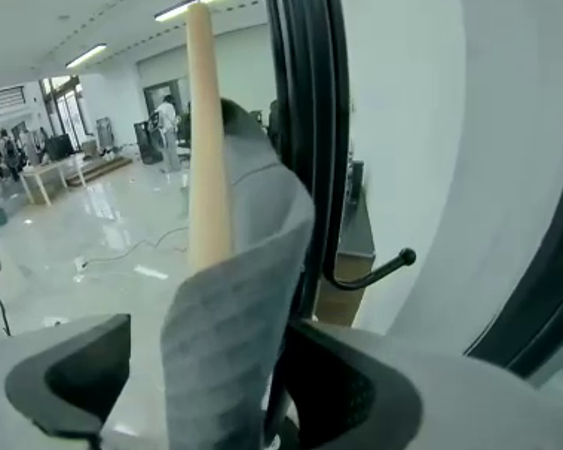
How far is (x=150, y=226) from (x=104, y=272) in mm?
813

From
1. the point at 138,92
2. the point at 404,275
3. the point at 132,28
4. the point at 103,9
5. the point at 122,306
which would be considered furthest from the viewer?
the point at 138,92

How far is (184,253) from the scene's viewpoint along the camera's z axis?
1884 mm

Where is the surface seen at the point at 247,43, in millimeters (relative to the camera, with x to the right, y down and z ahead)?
(-434, -3484, 3562)

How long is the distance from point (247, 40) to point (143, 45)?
102.11 inches

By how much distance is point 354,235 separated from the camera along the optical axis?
0.840 metres

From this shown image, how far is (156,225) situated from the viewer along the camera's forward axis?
2273mm

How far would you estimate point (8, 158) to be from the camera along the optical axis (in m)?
2.407

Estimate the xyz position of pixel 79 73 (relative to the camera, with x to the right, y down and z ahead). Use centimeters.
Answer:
(-465.7, -378.9, 324.0)

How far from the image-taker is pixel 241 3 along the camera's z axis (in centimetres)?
293.0

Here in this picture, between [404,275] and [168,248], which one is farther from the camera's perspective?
[168,248]

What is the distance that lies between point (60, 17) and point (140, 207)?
10.108 feet

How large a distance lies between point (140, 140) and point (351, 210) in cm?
529.4

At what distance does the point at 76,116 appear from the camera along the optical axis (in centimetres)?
373.3

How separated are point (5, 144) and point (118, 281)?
5.105 m

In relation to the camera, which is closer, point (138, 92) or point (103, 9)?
point (103, 9)

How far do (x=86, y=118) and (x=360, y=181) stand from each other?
6.570m

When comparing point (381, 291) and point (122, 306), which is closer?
point (381, 291)

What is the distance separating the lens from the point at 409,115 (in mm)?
499

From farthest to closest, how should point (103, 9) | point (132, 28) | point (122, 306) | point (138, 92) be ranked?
point (138, 92) → point (132, 28) → point (103, 9) → point (122, 306)

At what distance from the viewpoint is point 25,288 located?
120.1 cm

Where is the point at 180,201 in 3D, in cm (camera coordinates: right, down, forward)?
(-134.5, -31.5, 279.1)

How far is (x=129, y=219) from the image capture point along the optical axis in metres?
2.382
